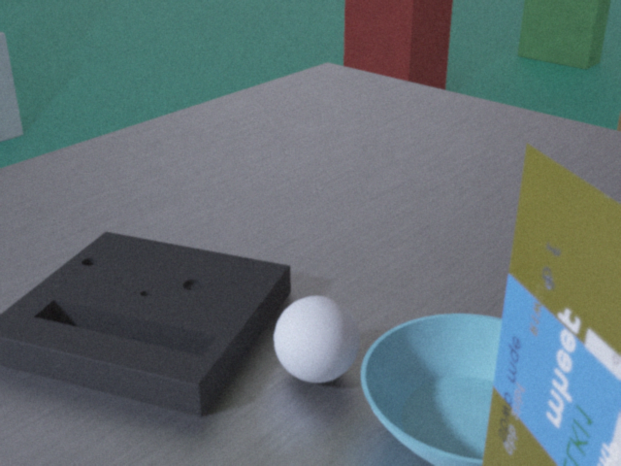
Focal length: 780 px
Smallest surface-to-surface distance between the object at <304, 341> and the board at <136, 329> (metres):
0.019
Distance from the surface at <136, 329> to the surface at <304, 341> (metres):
0.100
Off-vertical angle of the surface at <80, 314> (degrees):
0
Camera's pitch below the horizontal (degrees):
28
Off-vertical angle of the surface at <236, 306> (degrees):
90
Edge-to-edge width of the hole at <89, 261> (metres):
0.010
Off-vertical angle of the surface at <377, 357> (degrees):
29
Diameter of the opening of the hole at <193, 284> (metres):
0.012
